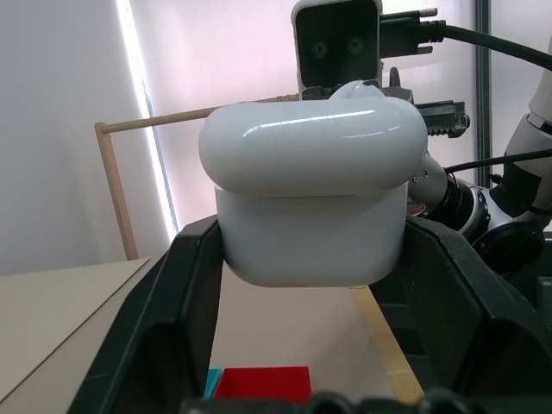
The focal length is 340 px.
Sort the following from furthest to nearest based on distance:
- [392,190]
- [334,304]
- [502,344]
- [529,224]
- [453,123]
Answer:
[334,304], [529,224], [453,123], [392,190], [502,344]

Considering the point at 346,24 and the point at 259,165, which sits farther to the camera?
the point at 346,24

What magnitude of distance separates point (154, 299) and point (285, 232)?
3.8 centimetres

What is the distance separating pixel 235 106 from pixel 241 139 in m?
0.010

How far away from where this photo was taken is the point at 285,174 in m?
0.075

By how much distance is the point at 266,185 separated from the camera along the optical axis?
3.07 inches

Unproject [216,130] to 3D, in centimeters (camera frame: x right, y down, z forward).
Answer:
(-1.4, -1.7, 7.6)

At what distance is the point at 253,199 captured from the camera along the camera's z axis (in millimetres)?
86

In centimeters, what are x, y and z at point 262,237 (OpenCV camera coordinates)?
(-0.4, 0.8, 9.1)

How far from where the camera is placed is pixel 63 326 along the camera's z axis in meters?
0.473

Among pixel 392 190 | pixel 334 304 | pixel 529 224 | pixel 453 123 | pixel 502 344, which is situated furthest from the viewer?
pixel 334 304

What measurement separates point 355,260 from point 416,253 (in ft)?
0.050

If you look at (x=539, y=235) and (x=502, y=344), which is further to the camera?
(x=539, y=235)

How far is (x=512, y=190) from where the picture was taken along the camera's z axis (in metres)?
0.292

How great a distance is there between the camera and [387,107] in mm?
73

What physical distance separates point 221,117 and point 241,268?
4.2cm

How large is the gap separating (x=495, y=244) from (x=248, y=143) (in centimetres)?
30.2

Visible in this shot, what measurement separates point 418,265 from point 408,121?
35 mm

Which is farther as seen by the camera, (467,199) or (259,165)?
(467,199)

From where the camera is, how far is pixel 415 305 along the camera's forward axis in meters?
0.083

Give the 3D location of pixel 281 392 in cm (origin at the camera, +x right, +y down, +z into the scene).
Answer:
(0.4, 15.3, 27.7)

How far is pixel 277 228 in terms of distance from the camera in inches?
3.52

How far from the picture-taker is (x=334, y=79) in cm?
17.1
